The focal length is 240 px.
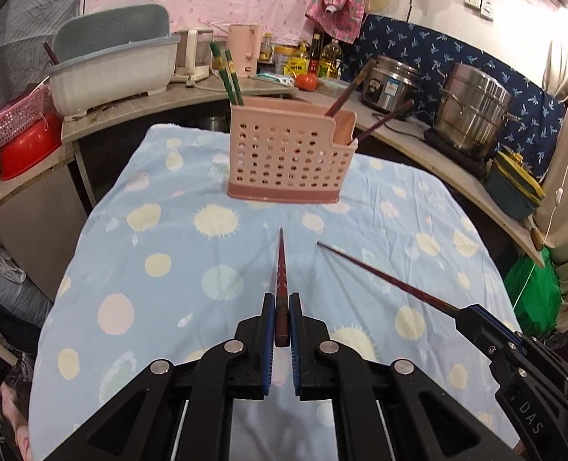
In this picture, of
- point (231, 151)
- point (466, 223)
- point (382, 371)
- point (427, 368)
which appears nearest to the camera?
point (382, 371)

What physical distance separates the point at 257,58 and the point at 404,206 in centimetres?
84.2

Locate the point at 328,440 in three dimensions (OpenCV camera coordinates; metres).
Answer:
(0.040, 0.184, 0.150)

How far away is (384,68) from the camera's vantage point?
786mm

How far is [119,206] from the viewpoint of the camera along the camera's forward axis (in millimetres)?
304

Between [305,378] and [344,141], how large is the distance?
0.364 meters

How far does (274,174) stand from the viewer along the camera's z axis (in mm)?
344

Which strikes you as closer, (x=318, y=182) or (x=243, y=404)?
(x=243, y=404)

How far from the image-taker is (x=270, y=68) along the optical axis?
3.142 feet

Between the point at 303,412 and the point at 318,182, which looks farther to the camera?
the point at 318,182

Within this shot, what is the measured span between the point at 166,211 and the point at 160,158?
148 millimetres

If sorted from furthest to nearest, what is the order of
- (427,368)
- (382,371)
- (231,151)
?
(231,151)
(427,368)
(382,371)

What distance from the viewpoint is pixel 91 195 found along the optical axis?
53.0 cm

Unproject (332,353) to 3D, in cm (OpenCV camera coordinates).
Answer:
(1.6, 4.1, 7.2)

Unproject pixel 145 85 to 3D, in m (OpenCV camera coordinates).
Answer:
(-0.396, -0.423, 0.522)

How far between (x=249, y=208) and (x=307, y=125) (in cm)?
14.5

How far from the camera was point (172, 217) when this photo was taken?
311mm

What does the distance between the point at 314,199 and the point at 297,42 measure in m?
1.176

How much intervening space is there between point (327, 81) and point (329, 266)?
909mm

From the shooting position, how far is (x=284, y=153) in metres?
0.321

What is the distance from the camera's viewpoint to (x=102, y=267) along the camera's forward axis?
23.1 cm

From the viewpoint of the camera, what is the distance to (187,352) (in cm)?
19.4
